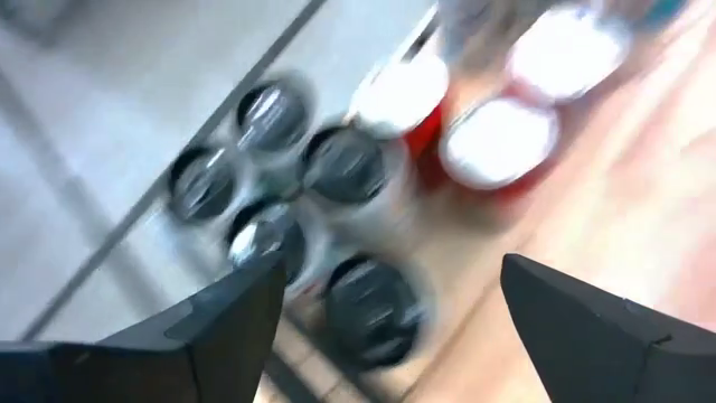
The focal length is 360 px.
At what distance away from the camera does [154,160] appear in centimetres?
163.4

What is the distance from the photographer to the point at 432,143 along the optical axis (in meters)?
0.248

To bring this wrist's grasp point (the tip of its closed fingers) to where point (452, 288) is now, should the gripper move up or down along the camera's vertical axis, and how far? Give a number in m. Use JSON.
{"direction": "down", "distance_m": 0.052}

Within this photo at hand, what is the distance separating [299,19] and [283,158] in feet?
5.111

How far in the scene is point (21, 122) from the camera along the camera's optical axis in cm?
200.1

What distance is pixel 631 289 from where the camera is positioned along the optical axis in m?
0.310

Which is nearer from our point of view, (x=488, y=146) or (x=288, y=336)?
(x=488, y=146)

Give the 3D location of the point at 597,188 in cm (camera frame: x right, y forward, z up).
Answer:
(22.3, 33.9, 1.5)

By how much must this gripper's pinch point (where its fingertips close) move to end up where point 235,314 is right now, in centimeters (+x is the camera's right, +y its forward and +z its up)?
(-3.5, -3.7, -0.3)

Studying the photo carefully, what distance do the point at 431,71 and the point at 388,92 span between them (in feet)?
0.099

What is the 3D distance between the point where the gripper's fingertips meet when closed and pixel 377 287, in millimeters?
67

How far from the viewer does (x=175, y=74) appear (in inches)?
68.81

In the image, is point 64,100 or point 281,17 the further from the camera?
point 64,100

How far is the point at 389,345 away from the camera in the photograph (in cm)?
16.2

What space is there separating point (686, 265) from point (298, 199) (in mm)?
332

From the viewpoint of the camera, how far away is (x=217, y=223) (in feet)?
0.679

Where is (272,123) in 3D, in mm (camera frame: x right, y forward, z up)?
(-53, 215, 48)

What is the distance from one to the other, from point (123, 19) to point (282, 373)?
2366mm

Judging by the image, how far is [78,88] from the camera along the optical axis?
1935mm

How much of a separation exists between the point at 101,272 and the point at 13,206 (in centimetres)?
77.8

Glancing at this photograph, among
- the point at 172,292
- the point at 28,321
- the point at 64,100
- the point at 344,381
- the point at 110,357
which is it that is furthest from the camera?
the point at 64,100

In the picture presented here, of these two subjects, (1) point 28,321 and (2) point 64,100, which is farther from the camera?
(2) point 64,100

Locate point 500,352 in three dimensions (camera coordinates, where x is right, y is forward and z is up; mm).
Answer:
(126, 325, -133)

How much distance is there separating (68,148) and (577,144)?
228.2 cm

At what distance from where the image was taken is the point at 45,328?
1549 millimetres

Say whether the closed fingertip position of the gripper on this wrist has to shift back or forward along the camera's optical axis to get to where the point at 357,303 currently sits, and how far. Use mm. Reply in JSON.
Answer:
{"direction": "forward", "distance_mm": 63}

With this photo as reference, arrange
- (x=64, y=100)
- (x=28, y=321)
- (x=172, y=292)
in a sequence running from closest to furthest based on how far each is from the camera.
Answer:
(x=172, y=292) < (x=28, y=321) < (x=64, y=100)
